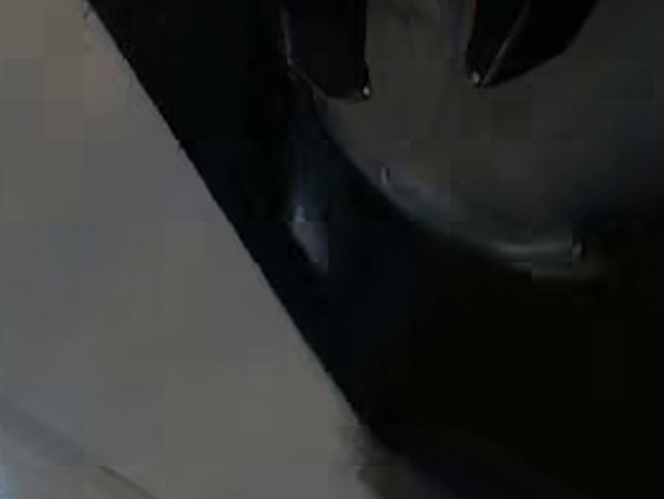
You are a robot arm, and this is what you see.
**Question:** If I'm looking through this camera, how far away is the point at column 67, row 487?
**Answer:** 62.2 centimeters.

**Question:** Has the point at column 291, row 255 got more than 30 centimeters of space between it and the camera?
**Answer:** Yes.

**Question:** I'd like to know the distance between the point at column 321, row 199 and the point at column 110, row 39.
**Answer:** 16.6 centimeters.

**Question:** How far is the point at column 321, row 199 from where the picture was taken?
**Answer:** 65.0 centimeters.

